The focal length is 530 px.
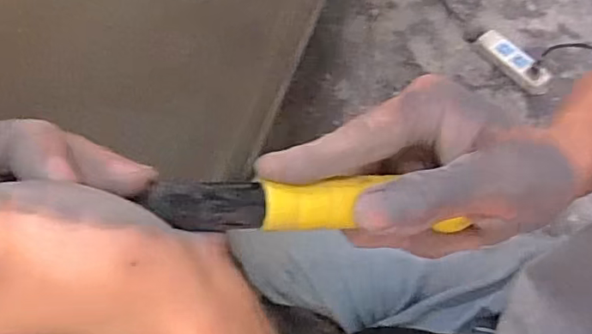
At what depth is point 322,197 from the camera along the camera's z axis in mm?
218

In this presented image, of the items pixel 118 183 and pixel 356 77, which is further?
pixel 356 77

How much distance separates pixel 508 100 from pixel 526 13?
10.29 inches

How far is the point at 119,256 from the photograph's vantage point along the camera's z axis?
155 millimetres

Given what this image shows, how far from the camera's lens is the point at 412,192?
0.216 m

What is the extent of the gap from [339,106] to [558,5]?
0.565 meters

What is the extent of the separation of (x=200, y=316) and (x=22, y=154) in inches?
3.09

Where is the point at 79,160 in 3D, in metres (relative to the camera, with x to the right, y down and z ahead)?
(-0.074, -0.002, 0.183)

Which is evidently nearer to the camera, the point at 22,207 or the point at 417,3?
the point at 22,207

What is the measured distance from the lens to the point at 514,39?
1125 mm

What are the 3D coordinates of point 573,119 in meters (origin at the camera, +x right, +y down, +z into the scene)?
(0.154, -0.026, 0.289)

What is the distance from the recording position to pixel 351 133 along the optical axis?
0.716 feet

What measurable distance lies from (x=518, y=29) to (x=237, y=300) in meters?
1.140

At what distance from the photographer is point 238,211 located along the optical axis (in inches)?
8.07

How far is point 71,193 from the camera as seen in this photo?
16.3 cm

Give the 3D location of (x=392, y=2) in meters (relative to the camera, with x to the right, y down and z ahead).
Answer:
(0.227, -0.387, 1.234)

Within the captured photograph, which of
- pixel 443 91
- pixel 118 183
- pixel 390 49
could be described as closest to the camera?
pixel 118 183

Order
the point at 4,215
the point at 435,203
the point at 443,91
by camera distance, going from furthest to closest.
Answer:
the point at 443,91 → the point at 435,203 → the point at 4,215

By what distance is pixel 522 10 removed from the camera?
118.8cm

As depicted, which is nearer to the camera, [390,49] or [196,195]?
[196,195]

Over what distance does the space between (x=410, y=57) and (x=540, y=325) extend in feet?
2.613

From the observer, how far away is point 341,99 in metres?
1.109

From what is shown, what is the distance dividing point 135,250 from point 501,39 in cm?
108.5
